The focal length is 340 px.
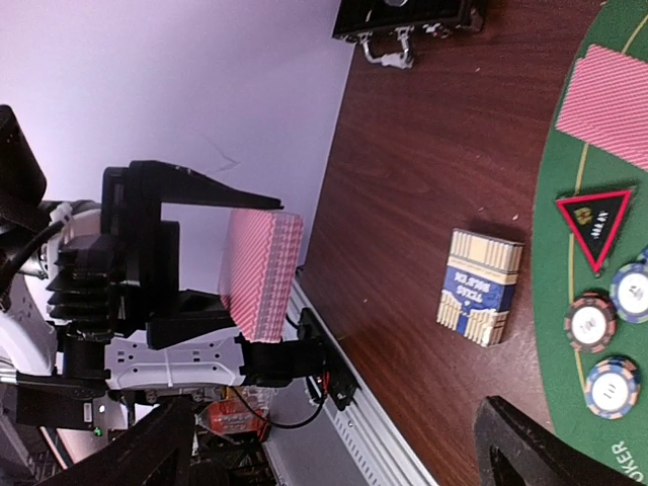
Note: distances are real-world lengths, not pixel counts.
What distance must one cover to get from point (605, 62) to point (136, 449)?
12.99 inches

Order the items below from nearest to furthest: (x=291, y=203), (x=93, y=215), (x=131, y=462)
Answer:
(x=131, y=462) < (x=93, y=215) < (x=291, y=203)

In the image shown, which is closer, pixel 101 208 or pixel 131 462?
pixel 131 462

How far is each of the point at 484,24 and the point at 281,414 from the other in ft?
2.701

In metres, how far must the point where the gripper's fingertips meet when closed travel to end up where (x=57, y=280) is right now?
0.104

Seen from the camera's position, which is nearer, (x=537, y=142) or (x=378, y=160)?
(x=537, y=142)

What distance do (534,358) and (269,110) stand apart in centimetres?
51.7

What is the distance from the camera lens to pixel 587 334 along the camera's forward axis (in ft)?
0.607

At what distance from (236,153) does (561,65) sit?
0.494 m

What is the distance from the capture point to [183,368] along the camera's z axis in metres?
0.410

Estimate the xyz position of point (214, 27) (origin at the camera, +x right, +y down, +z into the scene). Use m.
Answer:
(-0.182, -0.336, 0.451)

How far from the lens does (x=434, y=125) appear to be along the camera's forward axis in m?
0.349

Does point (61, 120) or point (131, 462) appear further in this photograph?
point (61, 120)

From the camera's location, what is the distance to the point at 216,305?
0.215 metres

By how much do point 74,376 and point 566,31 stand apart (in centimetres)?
63.3

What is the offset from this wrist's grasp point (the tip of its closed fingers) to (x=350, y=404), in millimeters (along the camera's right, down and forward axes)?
(31, 191, 384)

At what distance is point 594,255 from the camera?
0.186 metres

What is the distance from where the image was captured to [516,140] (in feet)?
0.845

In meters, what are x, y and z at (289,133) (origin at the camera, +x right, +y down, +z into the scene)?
(-0.069, -0.186, 0.575)

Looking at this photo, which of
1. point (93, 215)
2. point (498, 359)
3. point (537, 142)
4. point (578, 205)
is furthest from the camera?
point (498, 359)

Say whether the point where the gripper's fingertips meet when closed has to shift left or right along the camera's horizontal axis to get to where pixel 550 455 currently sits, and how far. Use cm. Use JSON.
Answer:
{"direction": "right", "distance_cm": 4.9}

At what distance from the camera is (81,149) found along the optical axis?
1.472 ft

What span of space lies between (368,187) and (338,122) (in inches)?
5.94

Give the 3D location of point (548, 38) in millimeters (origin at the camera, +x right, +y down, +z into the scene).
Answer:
(187, -172, 216)

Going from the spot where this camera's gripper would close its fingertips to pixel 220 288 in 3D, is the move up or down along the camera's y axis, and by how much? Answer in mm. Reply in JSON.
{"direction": "up", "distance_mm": 22}

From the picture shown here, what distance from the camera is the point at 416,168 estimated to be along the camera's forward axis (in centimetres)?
37.7

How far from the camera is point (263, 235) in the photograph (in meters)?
0.159
